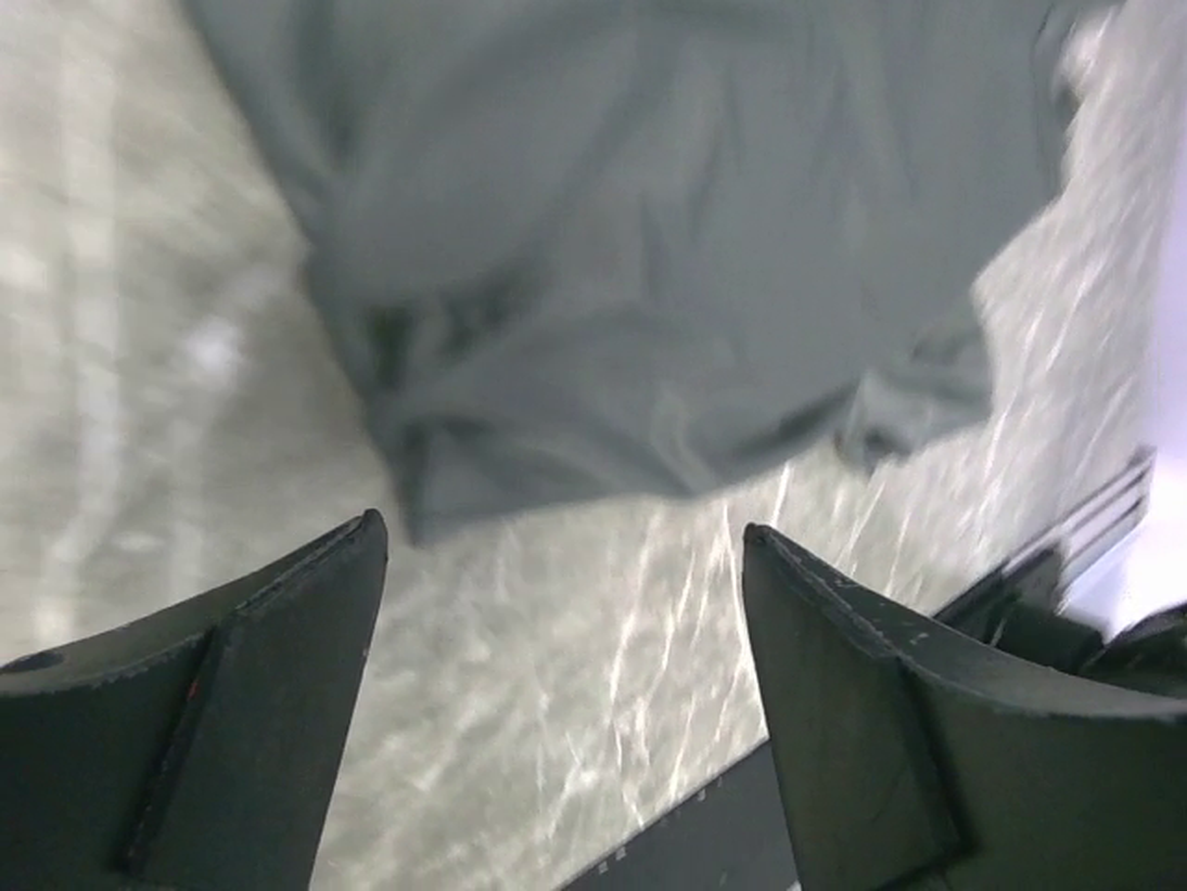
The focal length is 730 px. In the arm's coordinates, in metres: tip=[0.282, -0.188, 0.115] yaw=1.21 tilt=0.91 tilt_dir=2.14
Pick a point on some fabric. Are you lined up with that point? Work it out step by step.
Fabric: pixel (640, 249)
Going straight down, the gripper lands at: (376, 453)
Gap right in the picture ~ 0.104 m
Gap up in the picture ~ 0.067 m
Picture right, in the arm's axes = (cos(yaw), sin(yaw)) = (cos(1.21), sin(1.21)) = (0.353, 0.936)
Picture up, in the arm's axes = (-sin(yaw), cos(yaw)) = (-0.936, 0.353)
Move = gap right * picture right + gap up * picture up = 0.104 * (0.353, 0.936) + 0.067 * (-0.936, 0.353) = (-0.026, 0.121) m
New position = tip + move = (0.282, -0.188) + (-0.026, 0.121) = (0.256, -0.067) m
Distance to move = sqrt((-0.026)**2 + 0.121**2) = 0.124 m
Lined up (within 0.02 m)? 0.124 >= 0.02, so no
